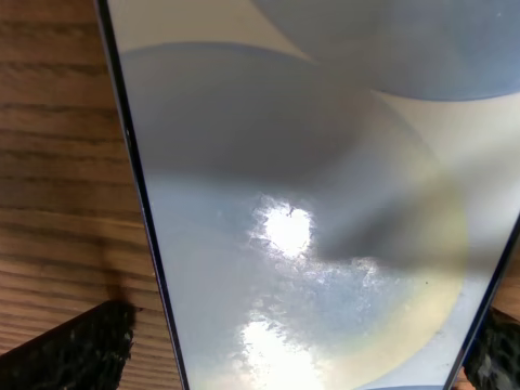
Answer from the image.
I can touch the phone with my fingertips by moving 0.4 in right, 2.2 in up and 0.2 in back.
